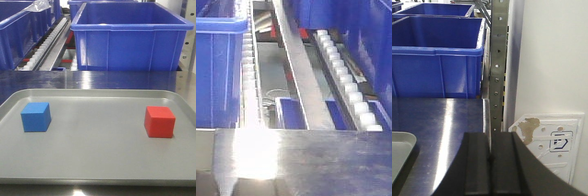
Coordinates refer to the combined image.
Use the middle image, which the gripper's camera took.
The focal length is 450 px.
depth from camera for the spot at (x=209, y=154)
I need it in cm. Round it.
59 centimetres.

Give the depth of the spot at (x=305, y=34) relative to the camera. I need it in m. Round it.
1.03 metres.

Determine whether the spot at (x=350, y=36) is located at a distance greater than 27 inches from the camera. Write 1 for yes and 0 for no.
1

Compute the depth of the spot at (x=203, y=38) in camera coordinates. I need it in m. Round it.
0.54 metres.

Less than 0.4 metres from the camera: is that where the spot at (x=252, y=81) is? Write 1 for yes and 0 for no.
0

